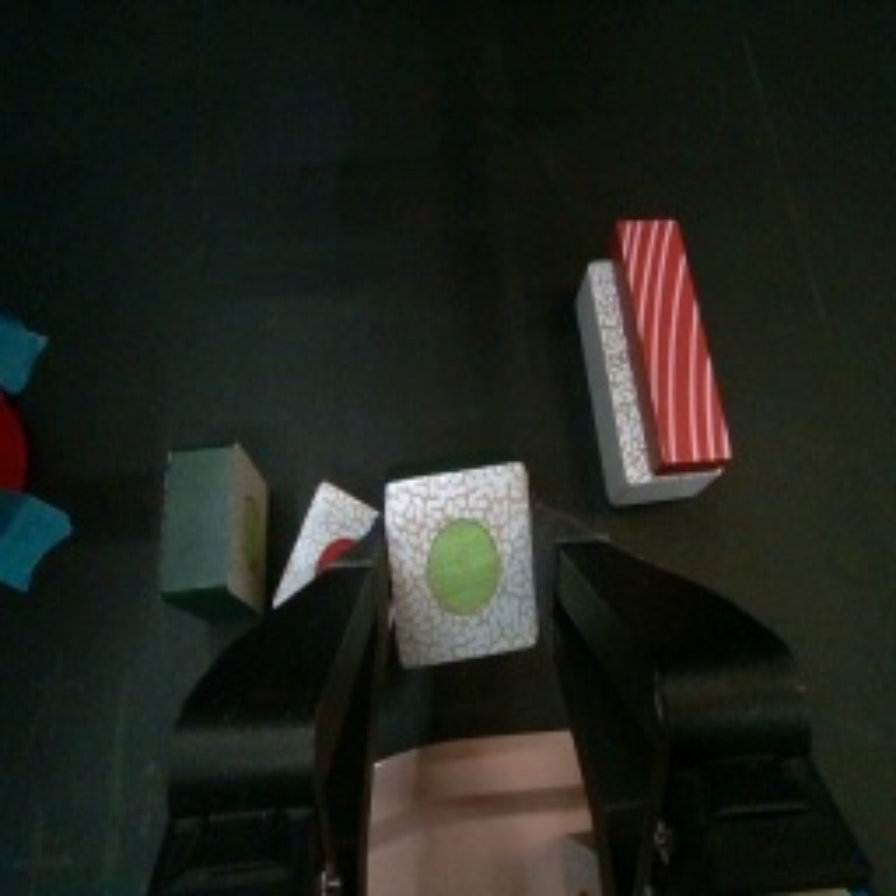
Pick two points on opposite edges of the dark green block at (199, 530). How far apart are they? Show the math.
True size ~ 3.3 cm
Edge pixels: (164, 529), (265, 533)
Size in pixels = sqrt((265 - 164)**2 + (533 - 529)**2) = 101 px
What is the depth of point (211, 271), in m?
0.225
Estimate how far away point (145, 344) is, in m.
0.215
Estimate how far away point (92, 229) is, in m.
0.228
